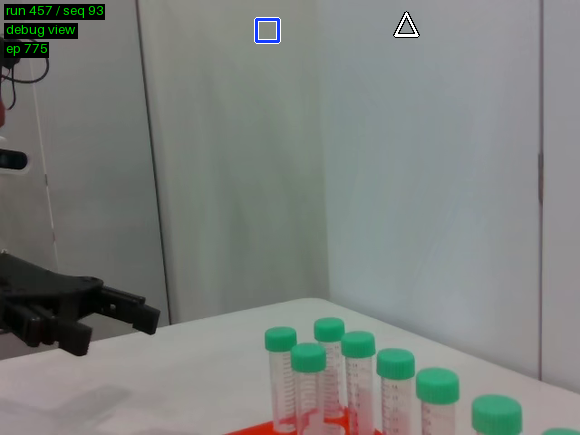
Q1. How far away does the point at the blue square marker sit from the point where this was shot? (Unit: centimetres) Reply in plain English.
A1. 105.0 centimeters from the camera.

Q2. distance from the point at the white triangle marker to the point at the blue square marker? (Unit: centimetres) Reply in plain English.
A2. 46.2 centimeters or so.

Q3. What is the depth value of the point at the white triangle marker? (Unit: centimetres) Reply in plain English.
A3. About 64.6 centimeters.

